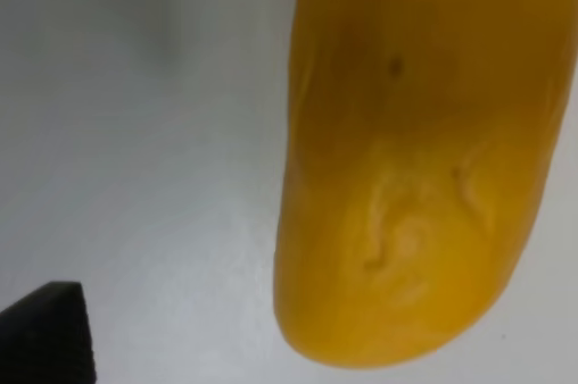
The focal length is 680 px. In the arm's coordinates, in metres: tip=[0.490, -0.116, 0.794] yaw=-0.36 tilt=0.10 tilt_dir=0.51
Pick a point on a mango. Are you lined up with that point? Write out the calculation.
Mango: pixel (440, 8)
Going straight down, the gripper lands at: (382, 311)
Error right in the picture: about 0.009 m
Error up in the picture: about 0.056 m
Picture right, in the arm's axes = (cos(yaw), sin(yaw)) = (cos(-0.36), sin(-0.36)) = (0.936, -0.352)
Picture up, in the arm's axes = (-sin(yaw), cos(yaw)) = (0.352, 0.936)
Move = error right * picture right + error up * picture up = 0.009 * (0.936, -0.352) + 0.056 * (0.352, 0.936) = (0.028, 0.049) m
New position = tip + move = (0.490, -0.116) + (0.028, 0.049) = (0.518, -0.067) m
Length of the move = sqrt(0.028^2 + 0.049^2) = 0.056 m
Lined up (within 0.02 m)? 0.056 >= 0.02, so no
